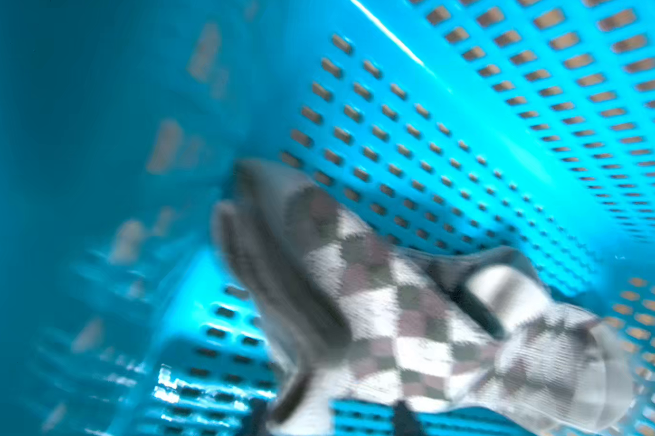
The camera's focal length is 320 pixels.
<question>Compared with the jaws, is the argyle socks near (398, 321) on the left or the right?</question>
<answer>right</answer>
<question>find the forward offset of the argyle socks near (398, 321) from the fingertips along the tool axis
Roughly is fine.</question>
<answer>4 centimeters</answer>
